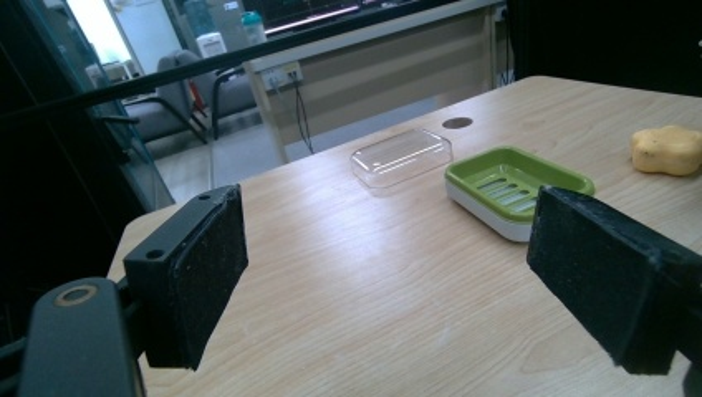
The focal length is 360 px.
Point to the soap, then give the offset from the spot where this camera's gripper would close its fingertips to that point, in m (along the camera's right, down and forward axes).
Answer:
(668, 149), offset (0.302, -0.050, 0.240)

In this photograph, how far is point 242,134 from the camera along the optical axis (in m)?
2.92

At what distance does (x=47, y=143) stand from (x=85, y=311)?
1.33 meters

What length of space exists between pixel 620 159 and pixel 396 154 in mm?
265

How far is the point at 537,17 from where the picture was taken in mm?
1177

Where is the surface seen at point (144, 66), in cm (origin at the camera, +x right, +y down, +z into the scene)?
(-180.5, -115.5, 312.1)

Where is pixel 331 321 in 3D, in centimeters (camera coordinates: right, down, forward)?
(-1.6, 10.4, 30.5)

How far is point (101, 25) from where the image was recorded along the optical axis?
2906mm

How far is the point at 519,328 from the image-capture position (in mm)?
258

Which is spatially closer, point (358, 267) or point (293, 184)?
point (358, 267)

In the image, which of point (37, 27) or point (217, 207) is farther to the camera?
point (37, 27)

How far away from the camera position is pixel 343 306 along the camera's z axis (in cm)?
31.6

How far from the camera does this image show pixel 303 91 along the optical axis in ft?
4.83

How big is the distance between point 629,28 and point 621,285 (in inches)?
45.98

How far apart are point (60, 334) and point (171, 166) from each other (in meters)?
2.97

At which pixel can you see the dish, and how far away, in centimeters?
[517, 189], 38.0 centimeters

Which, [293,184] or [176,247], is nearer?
[176,247]

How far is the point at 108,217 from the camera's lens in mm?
1193

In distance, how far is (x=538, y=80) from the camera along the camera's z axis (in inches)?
26.59
